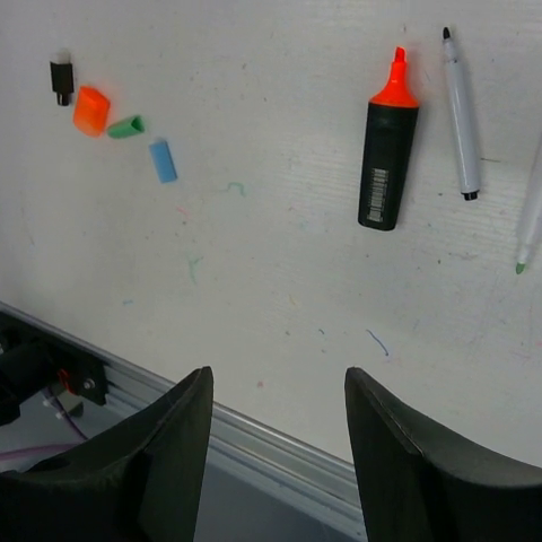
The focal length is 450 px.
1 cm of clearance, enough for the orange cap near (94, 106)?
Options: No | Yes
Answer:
No
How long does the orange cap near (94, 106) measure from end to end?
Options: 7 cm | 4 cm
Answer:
4 cm
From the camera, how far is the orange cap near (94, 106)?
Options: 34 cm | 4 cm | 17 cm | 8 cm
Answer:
34 cm
